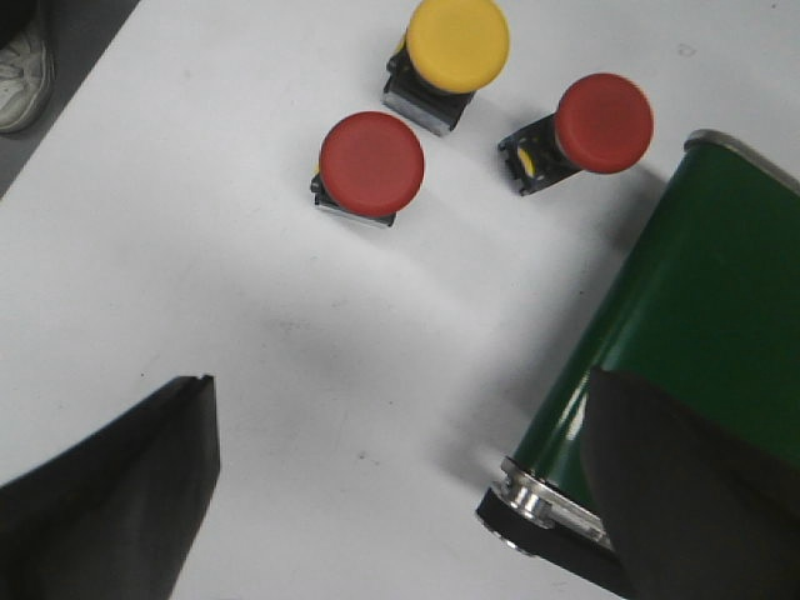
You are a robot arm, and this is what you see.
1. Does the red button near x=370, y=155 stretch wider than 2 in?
no
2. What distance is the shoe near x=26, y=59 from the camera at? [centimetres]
The camera is 92.6 cm from the shoe near x=26, y=59.
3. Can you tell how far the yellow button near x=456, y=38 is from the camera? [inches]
That's 8.9 in.
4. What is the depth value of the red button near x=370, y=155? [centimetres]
The camera is 22.0 cm from the red button near x=370, y=155.
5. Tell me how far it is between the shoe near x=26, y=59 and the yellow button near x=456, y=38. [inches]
Close to 37.0 in.
